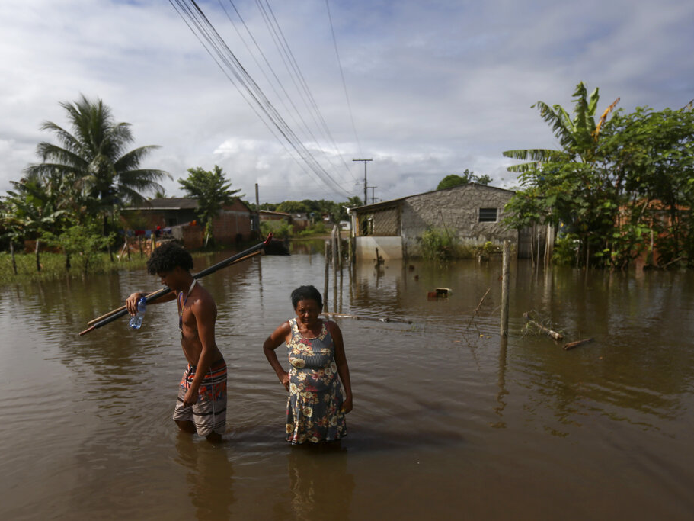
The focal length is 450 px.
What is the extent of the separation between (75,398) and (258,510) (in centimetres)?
333

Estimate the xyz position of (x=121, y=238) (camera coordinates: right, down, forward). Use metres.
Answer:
(-13.92, -1.36, 27.89)

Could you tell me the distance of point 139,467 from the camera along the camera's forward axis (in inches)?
148

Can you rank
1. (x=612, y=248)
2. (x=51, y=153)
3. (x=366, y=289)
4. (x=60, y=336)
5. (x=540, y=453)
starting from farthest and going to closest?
(x=51, y=153)
(x=612, y=248)
(x=366, y=289)
(x=60, y=336)
(x=540, y=453)

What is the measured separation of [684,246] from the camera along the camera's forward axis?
54.6ft

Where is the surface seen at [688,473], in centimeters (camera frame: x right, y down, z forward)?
(275, 171, 351)

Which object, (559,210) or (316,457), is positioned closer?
(316,457)

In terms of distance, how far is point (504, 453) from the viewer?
390cm

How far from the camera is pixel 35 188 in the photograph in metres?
20.7

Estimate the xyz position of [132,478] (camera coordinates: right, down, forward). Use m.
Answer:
(-1.70, 1.74, 3.59)

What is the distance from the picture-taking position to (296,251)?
32.8m

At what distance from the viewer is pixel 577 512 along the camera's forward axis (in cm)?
307

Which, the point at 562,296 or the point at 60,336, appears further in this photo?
the point at 562,296

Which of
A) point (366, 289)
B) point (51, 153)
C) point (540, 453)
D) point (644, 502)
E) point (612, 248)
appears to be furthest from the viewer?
point (51, 153)

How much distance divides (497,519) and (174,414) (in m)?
2.57

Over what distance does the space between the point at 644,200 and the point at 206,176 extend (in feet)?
87.0

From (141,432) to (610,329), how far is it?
7.93 metres

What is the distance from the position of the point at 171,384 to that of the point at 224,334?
2.69 metres

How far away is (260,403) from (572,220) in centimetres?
1603

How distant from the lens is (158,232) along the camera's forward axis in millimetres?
29148

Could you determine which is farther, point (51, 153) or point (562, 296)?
point (51, 153)

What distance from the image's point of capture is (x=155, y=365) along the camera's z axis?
651cm

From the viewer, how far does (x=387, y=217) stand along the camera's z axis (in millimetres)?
23173
